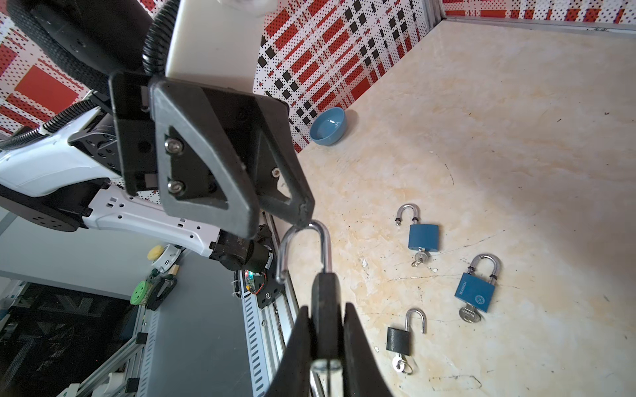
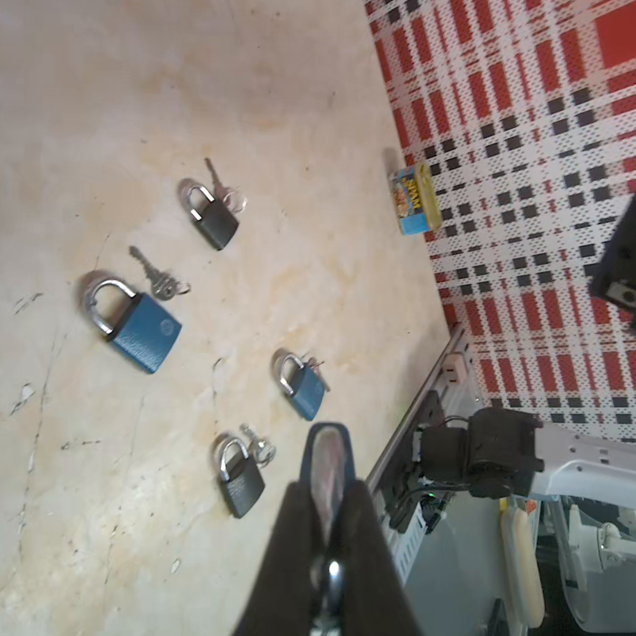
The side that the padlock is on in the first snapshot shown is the right.
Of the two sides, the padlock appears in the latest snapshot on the left.
